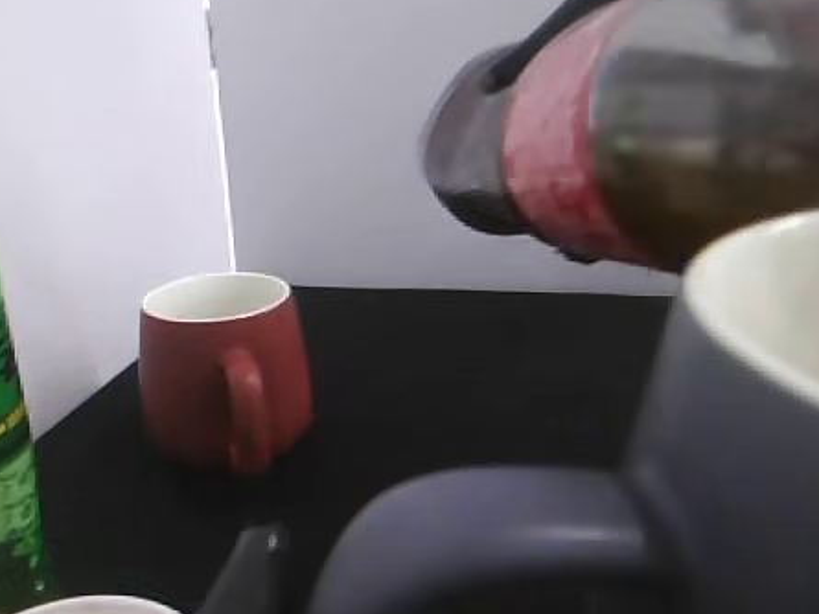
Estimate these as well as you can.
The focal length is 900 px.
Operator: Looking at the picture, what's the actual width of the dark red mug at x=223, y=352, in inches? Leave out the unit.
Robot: 3.4
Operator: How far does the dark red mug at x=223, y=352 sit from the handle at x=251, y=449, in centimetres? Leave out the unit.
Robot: 4.8
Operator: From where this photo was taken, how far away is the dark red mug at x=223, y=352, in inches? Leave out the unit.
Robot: 16.8
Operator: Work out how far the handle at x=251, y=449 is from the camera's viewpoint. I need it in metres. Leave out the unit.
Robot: 0.421
